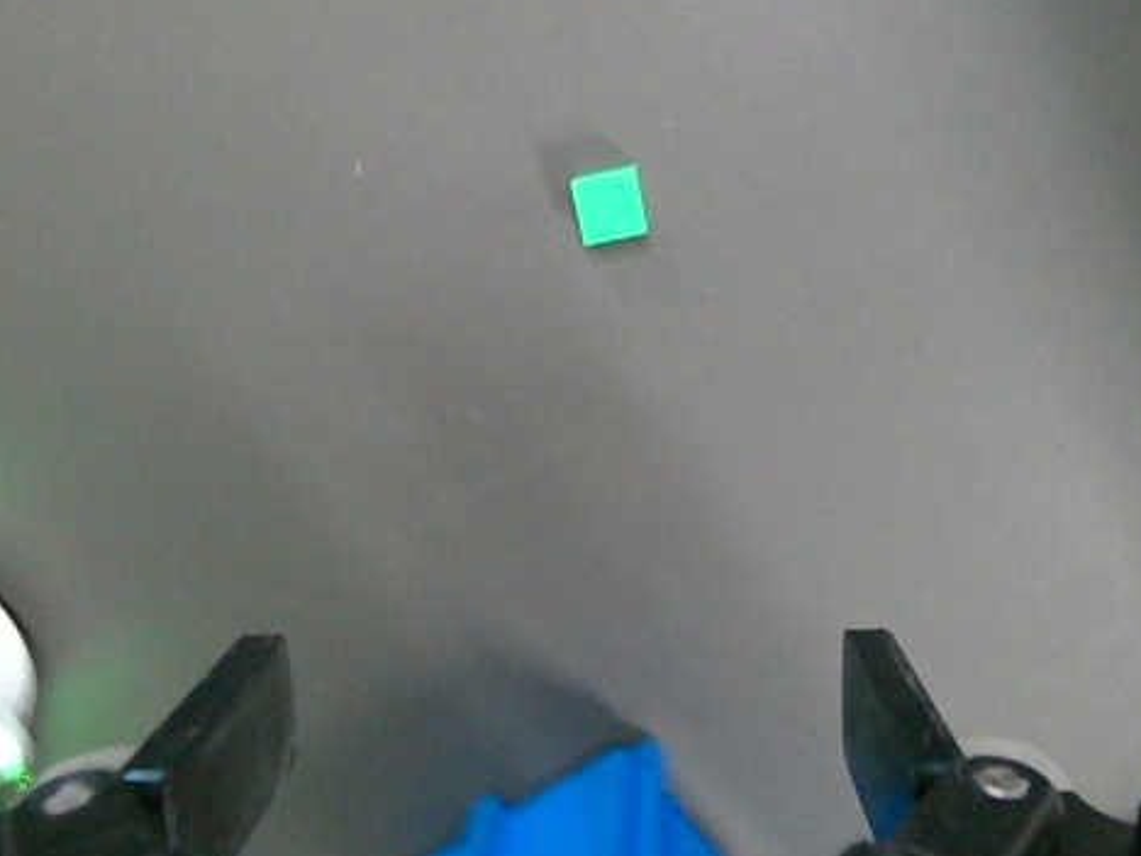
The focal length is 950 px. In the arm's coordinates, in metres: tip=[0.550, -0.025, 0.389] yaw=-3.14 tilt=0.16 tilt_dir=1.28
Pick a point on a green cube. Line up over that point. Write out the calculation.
Green cube: at (608, 198)
Going straight down, the gripper lands at: (641, 283)
Offset right in the picture ≈ -0.018 m
Offset up in the picture ≈ 0.050 m
Picture right, in the arm's axes = (cos(yaw), sin(yaw)) = (cos(-3.14), sin(-3.14)) = (-1.000, -0.002)
Picture up, in the arm's axes = (-sin(yaw), cos(yaw)) = (0.002, -1.000)
Move = offset right * picture right + offset up * picture up = -0.018 * (-1.000, -0.002) + 0.050 * (0.002, -1.000) = (0.018, -0.050) m
Target = tip + move = (0.550, -0.025) + (0.018, -0.050) = (0.568, -0.075) m
Length of the move = sqrt(0.018^2 + (-0.050)^2) = 0.053 m
Lined up before the move (within 0.02 m)? 0.053 >= 0.02, so no
